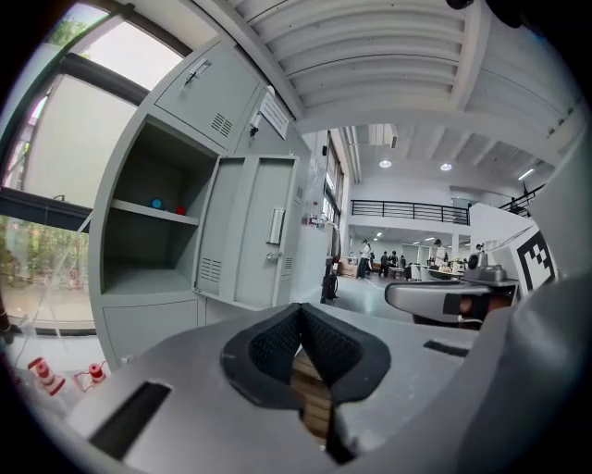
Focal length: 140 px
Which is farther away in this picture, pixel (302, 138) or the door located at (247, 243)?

Pixel (302, 138)

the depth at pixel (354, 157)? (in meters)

5.013 m

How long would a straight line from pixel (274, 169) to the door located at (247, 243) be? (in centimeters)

21.4 cm

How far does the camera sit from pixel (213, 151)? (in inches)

13.9 in

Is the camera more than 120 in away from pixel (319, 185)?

No

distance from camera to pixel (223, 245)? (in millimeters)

354 mm

